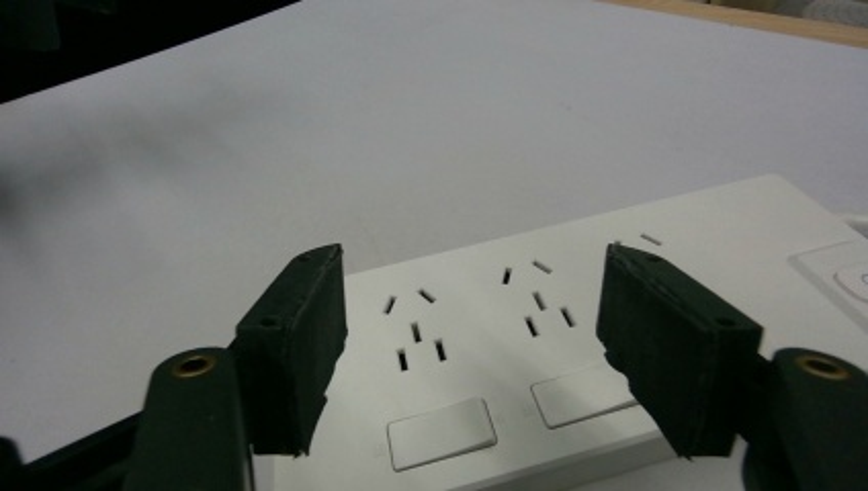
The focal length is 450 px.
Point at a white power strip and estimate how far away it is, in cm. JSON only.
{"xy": [480, 402], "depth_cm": 13.0}
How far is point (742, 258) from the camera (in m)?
0.156
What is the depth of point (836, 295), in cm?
14.0
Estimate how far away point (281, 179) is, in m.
0.264
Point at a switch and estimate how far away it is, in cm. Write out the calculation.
Position in the image: (447, 432)
Endpoints: (392, 448), (488, 419)
Apparent size = sqrt((488 - 392)^2 + (448 - 419)^2) = 100 px
Physical size: about 2.8 cm
Depth = focal length * physical size / apparent size = 450 * 2.8 / 100 = 12.6 cm
